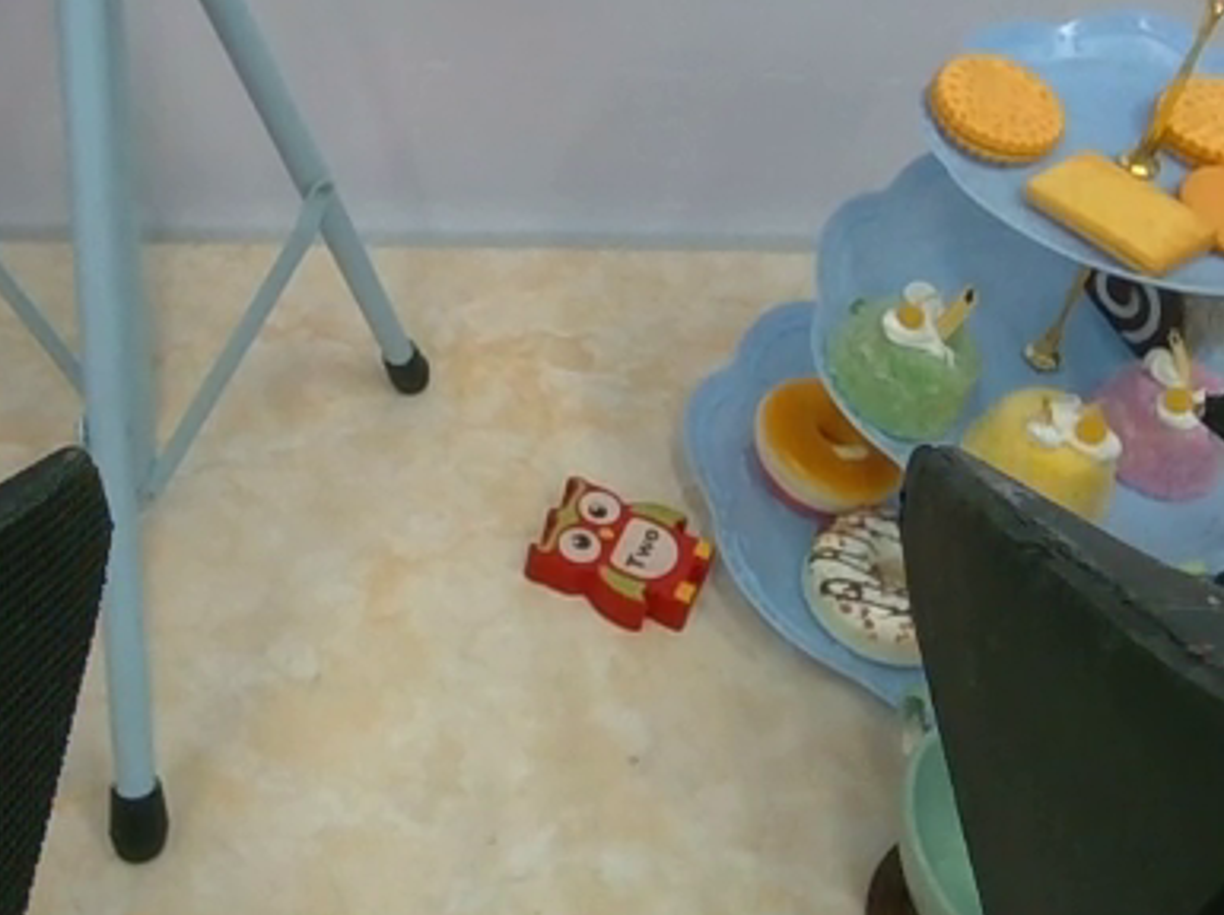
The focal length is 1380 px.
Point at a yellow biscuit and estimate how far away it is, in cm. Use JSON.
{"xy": [1092, 198], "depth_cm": 45.8}
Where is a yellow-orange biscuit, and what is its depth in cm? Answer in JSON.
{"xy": [990, 96], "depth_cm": 49.1}
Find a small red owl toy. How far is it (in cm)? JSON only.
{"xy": [615, 554], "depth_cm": 56.8}
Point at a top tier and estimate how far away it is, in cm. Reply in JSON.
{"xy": [1101, 55], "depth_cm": 51.7}
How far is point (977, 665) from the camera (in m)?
0.124
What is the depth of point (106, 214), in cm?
39.4
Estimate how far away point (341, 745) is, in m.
0.508
